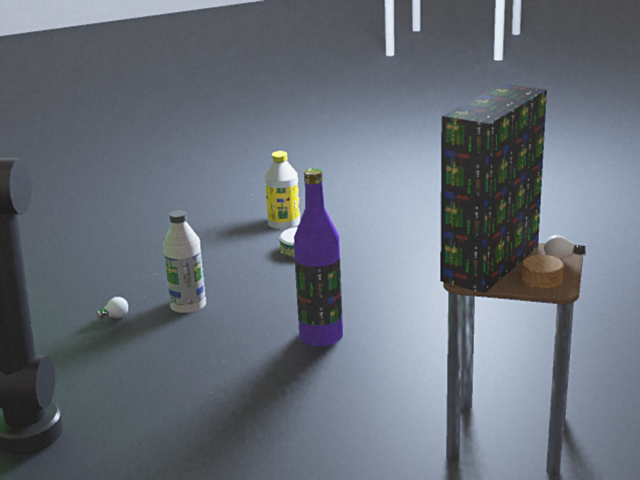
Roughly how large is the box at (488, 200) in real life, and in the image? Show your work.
Physical size ~ 26.1 cm
Edge pixels: (483, 292), (495, 87)
Size in the image = sqrt((495 - 483)**2 + (292 - 87)**2) = 205 px
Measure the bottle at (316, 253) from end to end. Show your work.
Physical size ~ 30.6 cm
Edge pixels: (313, 168), (320, 345)
Size in the image = sqrt((320 - 313)**2 + (345 - 168)**2) = 177 px
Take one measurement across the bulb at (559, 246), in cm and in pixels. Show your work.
Physical size ~ 5.0 cm
Edge pixels: (545, 242), (581, 254)
Size in the image = sqrt((581 - 545)**2 + (254 - 242)**2) = 38 px
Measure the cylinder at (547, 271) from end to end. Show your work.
Physical size ~ 4.9 cm
Edge pixels: (522, 271), (562, 271)
Size in the image = 562 - 522 = 40 px
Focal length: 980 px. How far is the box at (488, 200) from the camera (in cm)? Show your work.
Depth = focal length * physical size / size in the image = 980 * 26.1 / 205 = 124.8 cm
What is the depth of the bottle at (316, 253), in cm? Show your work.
Depth = focal length * physical size / size in the image = 980 * 30.6 / 177 = 169.4 cm
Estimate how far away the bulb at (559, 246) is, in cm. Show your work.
Depth = focal length * physical size / size in the image = 980 * 5.0 / 38 = 128.9 cm
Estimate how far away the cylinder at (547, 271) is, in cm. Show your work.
Depth = focal length * physical size / size in the image = 980 * 4.9 / 40 = 120.0 cm
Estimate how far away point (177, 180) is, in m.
2.397
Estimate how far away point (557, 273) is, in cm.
122.2
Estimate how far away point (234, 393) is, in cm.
153.3
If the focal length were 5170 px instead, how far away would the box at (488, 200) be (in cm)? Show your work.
Depth = focal length * physical size / size in the image = 5170 * 26.1 / 205 = 658.2 cm
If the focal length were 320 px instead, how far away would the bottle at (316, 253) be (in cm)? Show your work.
Depth = focal length * physical size / size in the image = 320 * 30.6 / 177 = 55.3 cm
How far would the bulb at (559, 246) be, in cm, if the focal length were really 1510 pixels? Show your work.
Depth = focal length * physical size / size in the image = 1510 * 5.0 / 38 = 198.7 cm
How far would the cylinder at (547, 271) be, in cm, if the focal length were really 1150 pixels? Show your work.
Depth = focal length * physical size / size in the image = 1150 * 4.9 / 40 = 140.9 cm
